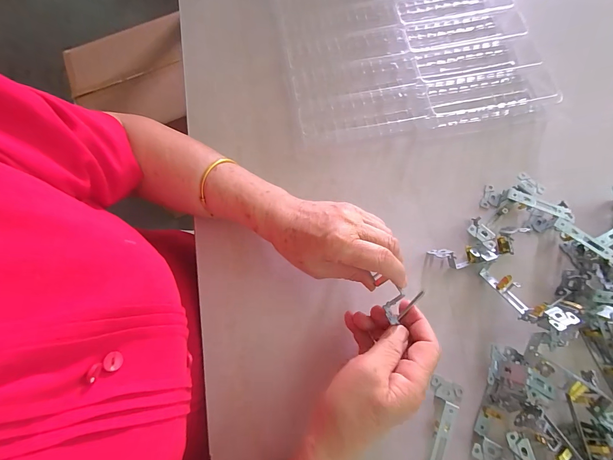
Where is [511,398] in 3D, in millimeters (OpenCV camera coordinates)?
(197, 162, 291)

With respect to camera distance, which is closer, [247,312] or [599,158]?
[247,312]

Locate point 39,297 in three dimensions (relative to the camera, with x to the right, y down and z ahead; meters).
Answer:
(-0.162, 0.041, 0.185)

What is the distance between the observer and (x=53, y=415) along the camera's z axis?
0.17 metres

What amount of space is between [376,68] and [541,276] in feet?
1.13

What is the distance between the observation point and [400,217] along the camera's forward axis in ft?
1.23

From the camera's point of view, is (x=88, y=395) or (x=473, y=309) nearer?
(x=88, y=395)

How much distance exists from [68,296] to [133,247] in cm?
6.1

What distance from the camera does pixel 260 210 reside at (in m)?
0.31

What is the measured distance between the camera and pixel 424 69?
0.44m

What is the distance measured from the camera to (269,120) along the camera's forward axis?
0.43m

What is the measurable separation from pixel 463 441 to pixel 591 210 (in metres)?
0.31

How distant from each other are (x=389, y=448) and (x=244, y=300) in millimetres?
208

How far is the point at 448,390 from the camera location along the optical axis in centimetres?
31.2

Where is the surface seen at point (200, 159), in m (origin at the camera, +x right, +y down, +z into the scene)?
(-0.117, -0.077, 0.335)

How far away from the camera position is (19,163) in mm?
215

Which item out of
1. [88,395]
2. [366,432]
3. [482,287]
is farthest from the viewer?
[482,287]

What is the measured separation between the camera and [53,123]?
237mm

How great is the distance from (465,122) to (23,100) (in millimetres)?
466

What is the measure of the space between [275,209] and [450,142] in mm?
263

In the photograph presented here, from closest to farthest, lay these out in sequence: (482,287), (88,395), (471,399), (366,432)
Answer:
(88,395), (366,432), (471,399), (482,287)

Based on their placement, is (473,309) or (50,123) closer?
(50,123)

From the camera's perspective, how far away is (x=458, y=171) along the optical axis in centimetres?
39.1
